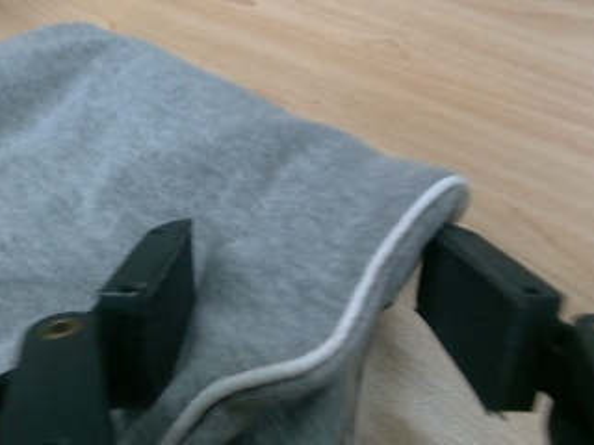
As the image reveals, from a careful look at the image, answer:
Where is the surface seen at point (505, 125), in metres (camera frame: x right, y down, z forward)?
(0.087, -0.041, 0.174)

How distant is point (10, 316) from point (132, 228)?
0.04 m

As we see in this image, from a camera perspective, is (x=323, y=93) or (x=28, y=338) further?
(x=323, y=93)

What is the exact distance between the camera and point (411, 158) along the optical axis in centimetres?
16.6

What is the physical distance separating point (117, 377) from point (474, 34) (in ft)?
0.70

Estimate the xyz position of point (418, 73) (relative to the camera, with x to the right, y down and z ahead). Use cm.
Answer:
(5.5, -6.8, 18.7)

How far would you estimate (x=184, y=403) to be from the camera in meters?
0.08

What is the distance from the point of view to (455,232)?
93 mm

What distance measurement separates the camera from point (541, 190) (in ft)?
0.52

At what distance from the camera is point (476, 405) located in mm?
124

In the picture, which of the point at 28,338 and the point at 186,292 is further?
the point at 186,292

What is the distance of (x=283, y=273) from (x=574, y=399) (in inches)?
2.24

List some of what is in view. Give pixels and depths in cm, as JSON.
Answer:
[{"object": "garment", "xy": [110, 167], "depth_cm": 12.6}]

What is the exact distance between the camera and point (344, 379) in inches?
3.43

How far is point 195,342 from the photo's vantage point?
8.6 cm

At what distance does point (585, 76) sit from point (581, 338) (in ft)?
0.56

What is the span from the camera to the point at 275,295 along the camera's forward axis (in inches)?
3.61

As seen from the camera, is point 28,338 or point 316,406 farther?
point 316,406
